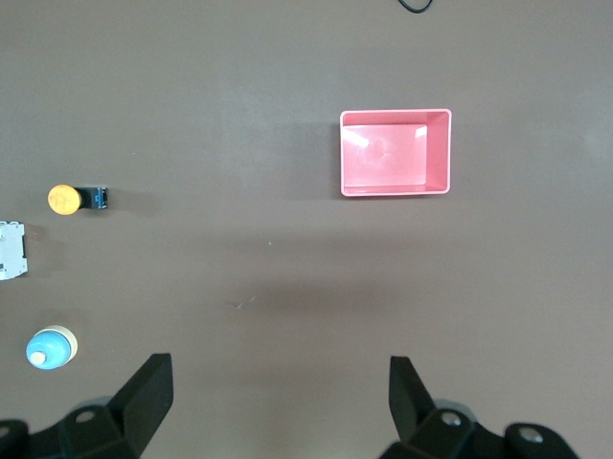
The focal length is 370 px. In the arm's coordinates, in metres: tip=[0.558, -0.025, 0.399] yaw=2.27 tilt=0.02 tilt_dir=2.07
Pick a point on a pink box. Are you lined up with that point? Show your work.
Pink box: pixel (395, 150)
Where the gripper would land: (294, 238)
Offset right in the image: about 0.150 m
Offset up in the image: about 0.130 m
Image right, in the arm's axes = (cos(yaw), sin(yaw)) = (cos(2.27), sin(2.27)) = (-0.644, 0.765)
Image up, in the arm's axes = (-sin(yaw), cos(yaw)) = (-0.765, -0.644)
Move = offset right * image right + offset up * image up = 0.150 * (-0.644, 0.765) + 0.130 * (-0.765, -0.644) = (-0.196, 0.031) m
Target = tip + move = (0.558, -0.025) + (-0.196, 0.031) = (0.362, 0.006) m
Length of the move = sqrt((-0.196)^2 + 0.031^2) = 0.198 m
Lined up (within 0.02 m)? 0.198 >= 0.02, so no
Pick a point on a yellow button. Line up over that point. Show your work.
Yellow button: pixel (64, 198)
Where the gripper would land: (294, 238)
Offset right in the image: about -0.293 m
Offset up in the image: about 0.067 m
Image right, in the arm's axes = (cos(yaw), sin(yaw)) = (cos(2.27), sin(2.27)) = (-0.644, 0.765)
Image up, in the arm's axes = (-sin(yaw), cos(yaw)) = (-0.765, -0.644)
Move = offset right * image right + offset up * image up = -0.293 * (-0.644, 0.765) + 0.067 * (-0.765, -0.644) = (0.137, -0.267) m
Target = tip + move = (0.558, -0.025) + (0.137, -0.267) = (0.695, -0.292) m
Length of the move = sqrt(0.137^2 + (-0.267)^2) = 0.300 m
Already lined up (within 0.02 m)? 0.300 >= 0.02, so no
